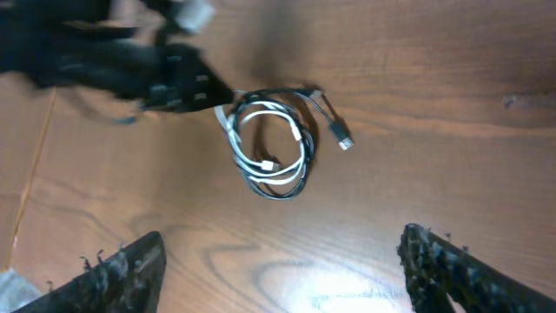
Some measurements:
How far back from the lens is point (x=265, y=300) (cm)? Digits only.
39.1
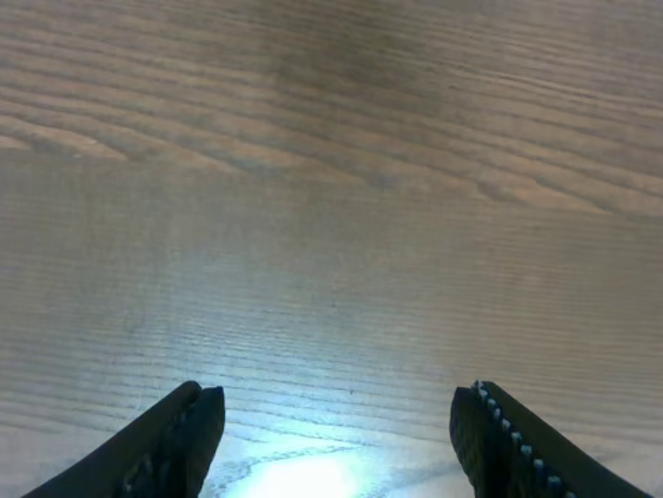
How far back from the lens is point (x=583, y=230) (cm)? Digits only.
32.9
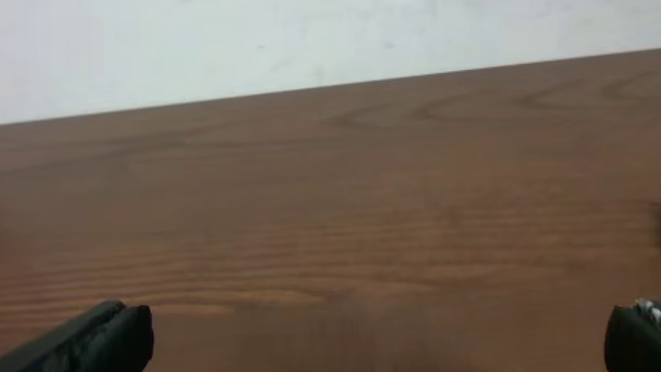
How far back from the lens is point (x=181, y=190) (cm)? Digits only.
47.1
